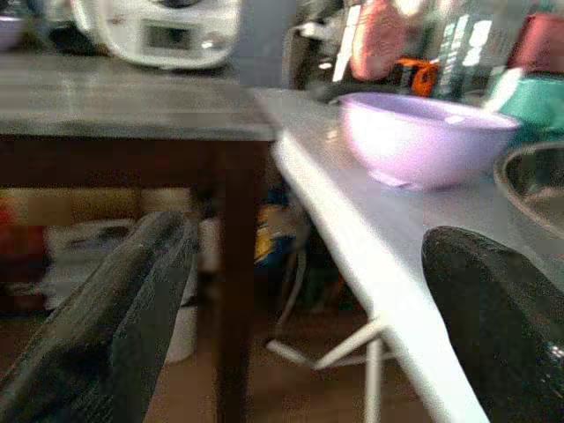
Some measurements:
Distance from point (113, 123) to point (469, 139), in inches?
Roughly 13.6 in in a straight line.
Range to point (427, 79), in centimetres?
Roughly 68.3 cm from the viewpoint.
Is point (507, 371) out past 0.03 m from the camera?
yep
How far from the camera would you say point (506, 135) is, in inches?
Maybe 9.5 in.
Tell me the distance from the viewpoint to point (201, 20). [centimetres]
Around 71.7 cm.
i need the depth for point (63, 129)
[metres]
Estimated at 0.374 m.
